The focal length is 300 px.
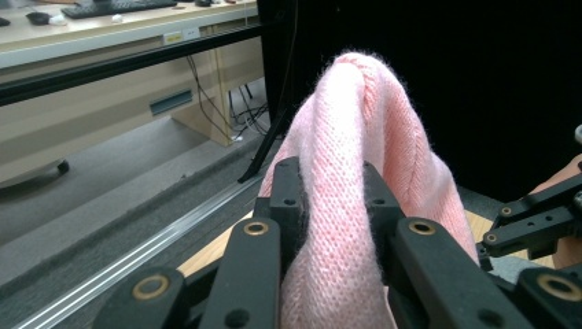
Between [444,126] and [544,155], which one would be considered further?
[444,126]

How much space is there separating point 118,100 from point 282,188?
4.281ft

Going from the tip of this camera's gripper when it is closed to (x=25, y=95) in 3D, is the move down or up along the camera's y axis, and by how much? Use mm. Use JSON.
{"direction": "up", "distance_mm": 168}

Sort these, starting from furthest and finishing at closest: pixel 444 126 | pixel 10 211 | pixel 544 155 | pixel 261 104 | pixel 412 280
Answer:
1. pixel 261 104
2. pixel 10 211
3. pixel 444 126
4. pixel 544 155
5. pixel 412 280

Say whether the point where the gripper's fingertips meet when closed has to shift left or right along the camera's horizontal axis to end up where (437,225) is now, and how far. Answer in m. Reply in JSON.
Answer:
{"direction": "right", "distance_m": 0.026}

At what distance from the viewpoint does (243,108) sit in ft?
6.658

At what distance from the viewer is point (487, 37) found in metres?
0.966

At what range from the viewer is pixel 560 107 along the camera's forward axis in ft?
3.052

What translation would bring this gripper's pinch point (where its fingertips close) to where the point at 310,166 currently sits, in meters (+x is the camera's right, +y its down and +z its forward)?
(-0.004, -0.007, -0.022)

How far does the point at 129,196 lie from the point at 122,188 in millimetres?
75

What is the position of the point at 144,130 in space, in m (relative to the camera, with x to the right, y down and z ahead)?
(-0.905, -0.208, 1.830)

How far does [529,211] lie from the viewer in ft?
0.631

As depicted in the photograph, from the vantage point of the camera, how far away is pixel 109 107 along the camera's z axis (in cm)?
115.4

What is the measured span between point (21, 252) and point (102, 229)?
0.895ft

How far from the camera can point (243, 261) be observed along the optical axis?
0.063m

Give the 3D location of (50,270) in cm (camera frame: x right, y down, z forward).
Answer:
(-87.3, 38.5, 106.8)

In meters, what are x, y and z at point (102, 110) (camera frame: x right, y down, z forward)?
(-0.729, -0.209, 1.139)

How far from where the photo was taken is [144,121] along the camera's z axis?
128.7 centimetres

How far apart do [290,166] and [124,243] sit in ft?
4.216

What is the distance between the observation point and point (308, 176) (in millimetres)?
92

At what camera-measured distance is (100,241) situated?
1.171 metres

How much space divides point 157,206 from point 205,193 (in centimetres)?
21.3

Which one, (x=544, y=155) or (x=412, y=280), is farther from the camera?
(x=544, y=155)

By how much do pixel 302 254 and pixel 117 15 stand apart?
1437 millimetres

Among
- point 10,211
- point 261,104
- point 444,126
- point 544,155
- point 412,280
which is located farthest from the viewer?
point 261,104

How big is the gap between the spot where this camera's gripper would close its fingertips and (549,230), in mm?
169
